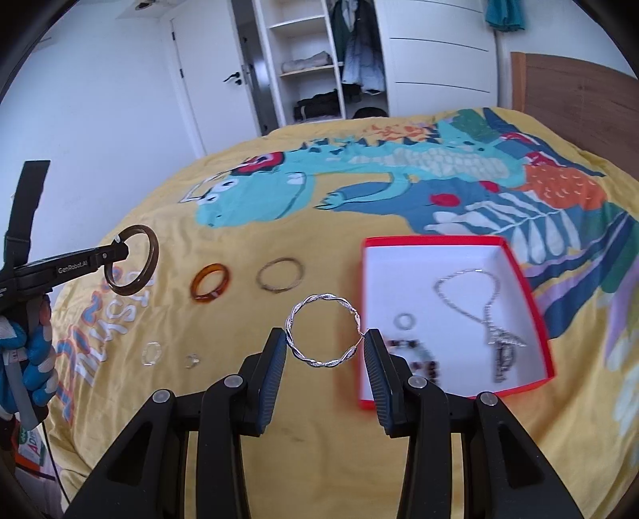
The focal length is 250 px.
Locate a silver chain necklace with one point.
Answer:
(475, 304)

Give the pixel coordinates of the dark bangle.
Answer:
[150,264]

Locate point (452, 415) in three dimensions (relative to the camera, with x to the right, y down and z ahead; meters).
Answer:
(0.041, 0.046, 0.062)

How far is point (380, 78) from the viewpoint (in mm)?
1082

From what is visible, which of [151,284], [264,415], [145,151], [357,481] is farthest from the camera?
[145,151]

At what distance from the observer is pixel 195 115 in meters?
1.748

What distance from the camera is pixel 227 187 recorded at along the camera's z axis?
2.136 feet

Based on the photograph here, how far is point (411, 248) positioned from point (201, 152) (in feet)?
8.166

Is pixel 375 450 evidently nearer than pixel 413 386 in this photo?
No

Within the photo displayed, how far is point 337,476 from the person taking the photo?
160 millimetres

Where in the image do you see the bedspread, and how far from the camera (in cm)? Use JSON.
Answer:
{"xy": [320, 439], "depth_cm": 18.7}

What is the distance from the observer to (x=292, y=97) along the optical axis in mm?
1384

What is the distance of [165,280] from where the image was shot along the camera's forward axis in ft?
1.294

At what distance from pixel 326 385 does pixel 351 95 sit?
1.626 meters

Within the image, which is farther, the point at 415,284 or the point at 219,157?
the point at 219,157

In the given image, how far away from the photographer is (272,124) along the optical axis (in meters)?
1.724

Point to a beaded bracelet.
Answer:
(423, 361)

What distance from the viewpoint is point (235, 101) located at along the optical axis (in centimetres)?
146.6

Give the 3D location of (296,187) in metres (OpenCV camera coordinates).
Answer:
(-0.067, -0.199, 0.552)

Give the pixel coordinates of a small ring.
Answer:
[404,321]

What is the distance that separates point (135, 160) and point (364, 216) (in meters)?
1.953

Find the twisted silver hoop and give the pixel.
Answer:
(324, 337)

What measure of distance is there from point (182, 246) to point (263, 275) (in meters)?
0.237
